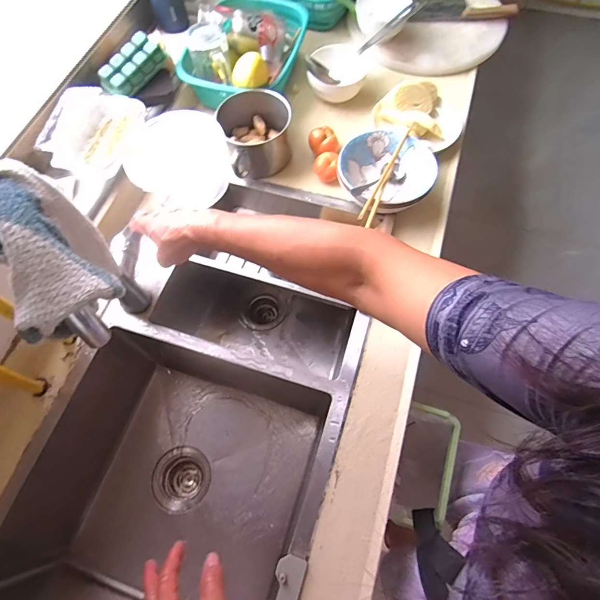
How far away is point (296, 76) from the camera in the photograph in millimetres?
865

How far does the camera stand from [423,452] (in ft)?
2.622

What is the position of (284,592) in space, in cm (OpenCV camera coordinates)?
(-1.9, 36.8, 48.1)

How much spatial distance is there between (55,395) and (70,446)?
118mm

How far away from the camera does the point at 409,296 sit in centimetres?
27.6

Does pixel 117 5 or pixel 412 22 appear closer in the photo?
pixel 117 5

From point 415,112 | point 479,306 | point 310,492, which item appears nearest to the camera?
point 479,306

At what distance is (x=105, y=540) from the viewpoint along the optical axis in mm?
672

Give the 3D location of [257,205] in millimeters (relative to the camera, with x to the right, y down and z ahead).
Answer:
(-89, -200, 804)

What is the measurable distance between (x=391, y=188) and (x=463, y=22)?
0.546m

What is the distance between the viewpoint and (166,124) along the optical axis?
2.305ft

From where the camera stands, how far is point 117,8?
78.8cm

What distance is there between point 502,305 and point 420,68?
881 mm

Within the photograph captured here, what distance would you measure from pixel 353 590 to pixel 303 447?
10.88 inches

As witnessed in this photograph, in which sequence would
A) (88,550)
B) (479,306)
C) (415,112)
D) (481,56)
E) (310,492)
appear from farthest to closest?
(481,56), (415,112), (88,550), (310,492), (479,306)

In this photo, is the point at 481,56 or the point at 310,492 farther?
the point at 481,56

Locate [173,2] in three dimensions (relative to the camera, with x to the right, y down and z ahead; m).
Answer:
(-0.277, -0.653, 0.839)

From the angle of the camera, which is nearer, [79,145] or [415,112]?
[79,145]

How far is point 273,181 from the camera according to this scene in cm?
75.9

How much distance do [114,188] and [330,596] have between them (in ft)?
2.386

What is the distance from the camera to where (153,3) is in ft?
2.747

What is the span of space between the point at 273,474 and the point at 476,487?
1.162ft

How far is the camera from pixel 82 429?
2.194 ft
